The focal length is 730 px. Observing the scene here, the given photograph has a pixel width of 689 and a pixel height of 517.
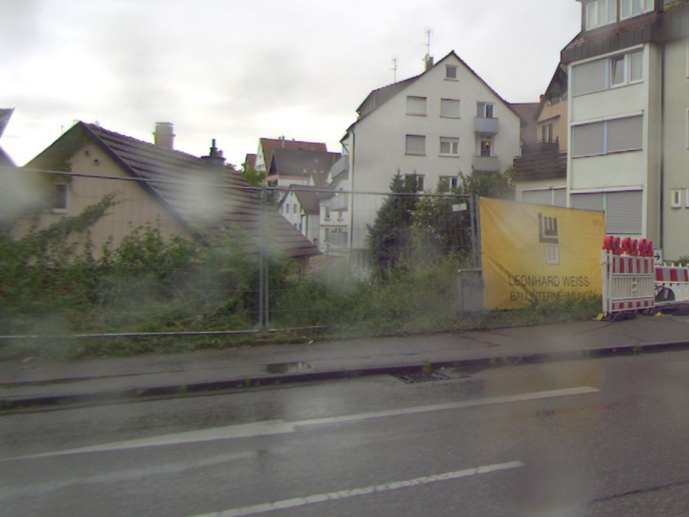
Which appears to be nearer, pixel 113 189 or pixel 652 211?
pixel 113 189

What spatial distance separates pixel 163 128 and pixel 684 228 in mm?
19240

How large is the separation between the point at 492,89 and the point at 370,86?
9033 mm

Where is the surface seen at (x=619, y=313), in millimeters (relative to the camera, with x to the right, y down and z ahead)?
(4557, 908, 11602)

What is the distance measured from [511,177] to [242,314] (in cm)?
3452

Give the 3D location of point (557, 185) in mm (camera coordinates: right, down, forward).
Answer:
(10265, -3374, 34062)

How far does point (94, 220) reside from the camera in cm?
1764

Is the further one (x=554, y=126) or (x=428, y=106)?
(x=428, y=106)

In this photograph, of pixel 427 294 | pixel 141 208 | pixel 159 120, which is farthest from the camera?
pixel 159 120

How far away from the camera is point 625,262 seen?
39.9 feet

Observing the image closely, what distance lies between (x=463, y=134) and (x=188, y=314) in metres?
44.8

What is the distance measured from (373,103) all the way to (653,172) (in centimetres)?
2657

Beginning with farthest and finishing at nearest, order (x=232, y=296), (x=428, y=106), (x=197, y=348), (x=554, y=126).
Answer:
(x=428, y=106)
(x=554, y=126)
(x=232, y=296)
(x=197, y=348)

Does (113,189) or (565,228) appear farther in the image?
(113,189)

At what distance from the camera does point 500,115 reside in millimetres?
52797

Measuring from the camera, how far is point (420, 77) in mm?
52050

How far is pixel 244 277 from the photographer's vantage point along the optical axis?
11.1 metres

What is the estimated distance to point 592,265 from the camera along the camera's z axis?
13.2m

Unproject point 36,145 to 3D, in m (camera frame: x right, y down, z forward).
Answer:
(-6.50, -2.39, 17.42)

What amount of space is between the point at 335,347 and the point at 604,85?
79.5ft

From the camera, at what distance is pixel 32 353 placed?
8.96 m

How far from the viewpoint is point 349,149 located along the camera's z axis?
53553 millimetres

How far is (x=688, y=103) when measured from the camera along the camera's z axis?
1045 inches
